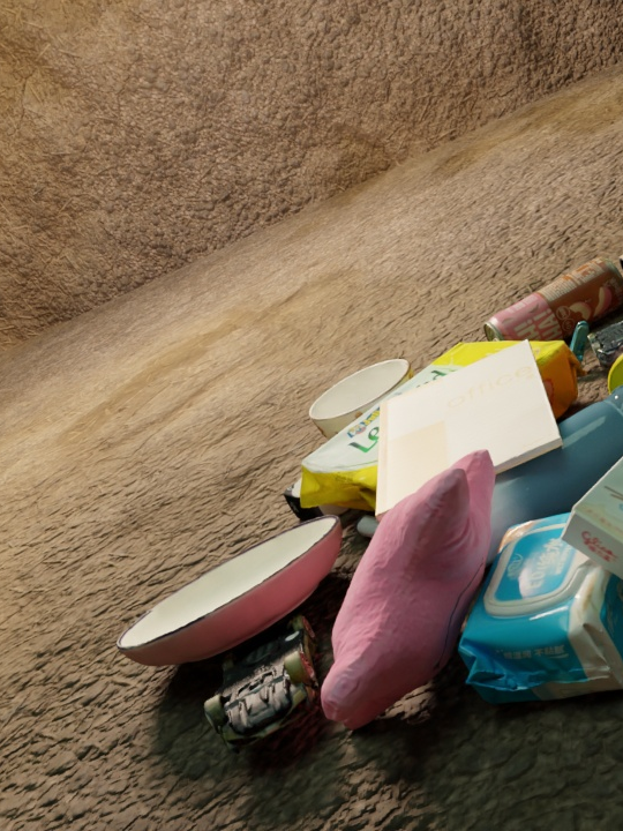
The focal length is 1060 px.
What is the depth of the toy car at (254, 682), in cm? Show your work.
Opposite edges: (203, 713), (317, 648)
Actual size ≈ 8.9 cm
Size in pixels = √((317 − 203)² + (713 − 648)²) = 131 px
Distance from the camera = focal length × actual size ÷ size in pixels = 1060 × 8.9 ÷ 131 = 72.0 cm
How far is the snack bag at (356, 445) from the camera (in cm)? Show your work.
Opposite edges: (293, 492), (571, 349)
Actual size ≈ 27.6 cm
Size in pixels = √((571 − 293)² + (492 − 349)²) = 313 px
Distance from the camera = focal length × actual size ÷ size in pixels = 1060 × 27.6 ÷ 313 = 93.5 cm
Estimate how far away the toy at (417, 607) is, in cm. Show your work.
Opposite edges: (467, 455), (357, 728)
Actual size ≈ 18.3 cm
Size in pixels = √((467 − 357)² + (728 − 455)²) = 294 px
Distance from the camera = focal length × actual size ÷ size in pixels = 1060 × 18.3 ÷ 294 = 66.0 cm
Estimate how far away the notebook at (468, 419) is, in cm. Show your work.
Opposite edges: (377, 473), (551, 404)
Actual size ≈ 14.8 cm
Size in pixels = √((551 − 377)² + (473 − 404)²) = 187 px
Distance from the camera = focal length × actual size ÷ size in pixels = 1060 × 14.8 ÷ 187 = 83.9 cm
